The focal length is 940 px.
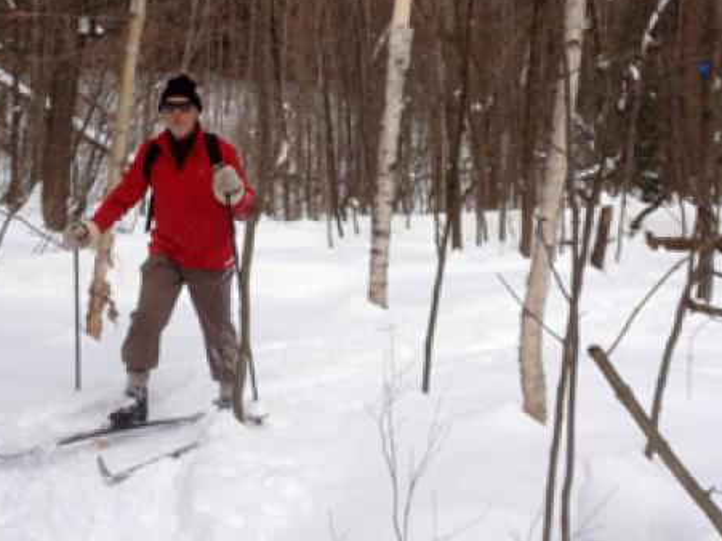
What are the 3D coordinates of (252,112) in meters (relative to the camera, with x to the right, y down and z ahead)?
(-2.17, -3.16, 18.65)

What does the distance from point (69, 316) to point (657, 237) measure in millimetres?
7263

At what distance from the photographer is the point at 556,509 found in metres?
3.64

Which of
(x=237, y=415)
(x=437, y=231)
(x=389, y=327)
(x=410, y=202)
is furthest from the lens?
(x=410, y=202)

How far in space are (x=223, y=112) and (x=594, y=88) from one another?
1104 cm

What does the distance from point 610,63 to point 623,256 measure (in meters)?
7.19

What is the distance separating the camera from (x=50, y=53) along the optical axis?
505 inches

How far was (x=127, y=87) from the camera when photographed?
23.2 feet

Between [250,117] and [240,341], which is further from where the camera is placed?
[250,117]

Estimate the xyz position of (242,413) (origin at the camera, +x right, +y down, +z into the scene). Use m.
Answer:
(-0.64, 0.77, 5.16)

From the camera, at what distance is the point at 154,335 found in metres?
5.38

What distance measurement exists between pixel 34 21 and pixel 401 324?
8.12 metres

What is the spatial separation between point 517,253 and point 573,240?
9.01 meters

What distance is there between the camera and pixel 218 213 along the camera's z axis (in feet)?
17.6

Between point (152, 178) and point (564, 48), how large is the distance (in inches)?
108

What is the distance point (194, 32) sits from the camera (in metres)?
13.5

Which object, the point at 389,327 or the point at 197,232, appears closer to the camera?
the point at 197,232

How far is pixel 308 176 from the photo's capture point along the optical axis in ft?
56.4

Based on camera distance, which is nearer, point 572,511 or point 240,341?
point 572,511

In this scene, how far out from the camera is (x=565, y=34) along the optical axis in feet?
13.5

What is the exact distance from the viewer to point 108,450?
491cm

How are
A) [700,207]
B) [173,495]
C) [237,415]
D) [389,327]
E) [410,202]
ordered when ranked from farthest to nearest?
[410,202], [389,327], [237,415], [173,495], [700,207]

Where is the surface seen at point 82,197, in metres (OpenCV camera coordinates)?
(-4.28, -1.14, 14.58)
